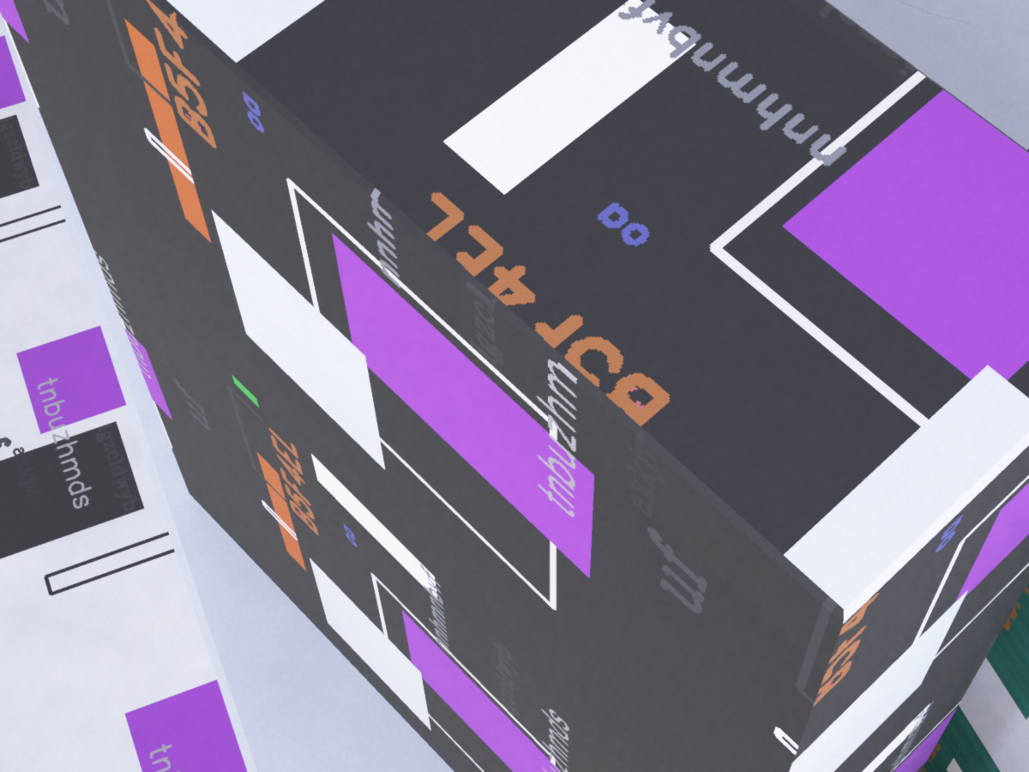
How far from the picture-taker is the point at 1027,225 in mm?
198

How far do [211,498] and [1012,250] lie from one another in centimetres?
23.7

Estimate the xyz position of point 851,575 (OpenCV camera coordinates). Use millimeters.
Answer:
(33, 18, 179)

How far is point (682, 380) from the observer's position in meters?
0.190

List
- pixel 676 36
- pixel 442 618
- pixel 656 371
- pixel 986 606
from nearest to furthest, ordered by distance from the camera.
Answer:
pixel 656 371 < pixel 676 36 < pixel 986 606 < pixel 442 618

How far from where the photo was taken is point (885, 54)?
0.210m

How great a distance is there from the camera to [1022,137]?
461 millimetres

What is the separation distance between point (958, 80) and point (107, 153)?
26.2cm

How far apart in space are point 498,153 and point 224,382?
4.94 inches

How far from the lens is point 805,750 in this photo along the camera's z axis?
0.216 meters

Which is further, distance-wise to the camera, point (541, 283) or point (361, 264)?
point (361, 264)

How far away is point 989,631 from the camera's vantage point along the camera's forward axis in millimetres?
273

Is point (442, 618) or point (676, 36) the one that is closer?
point (676, 36)

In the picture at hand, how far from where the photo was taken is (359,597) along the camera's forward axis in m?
0.345

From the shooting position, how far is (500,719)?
1.046 ft

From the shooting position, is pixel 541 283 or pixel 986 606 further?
pixel 986 606

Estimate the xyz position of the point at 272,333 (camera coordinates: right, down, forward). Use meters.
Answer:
(-0.036, -0.008, 0.272)

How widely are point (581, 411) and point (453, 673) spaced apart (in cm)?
14.0

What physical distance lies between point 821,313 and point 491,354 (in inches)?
1.44

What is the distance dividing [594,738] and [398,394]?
6.9cm

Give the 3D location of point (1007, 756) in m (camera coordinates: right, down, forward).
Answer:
(0.082, 0.062, 0.308)

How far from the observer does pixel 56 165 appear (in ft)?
1.516

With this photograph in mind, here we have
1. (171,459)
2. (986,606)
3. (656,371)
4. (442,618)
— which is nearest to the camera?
(656,371)
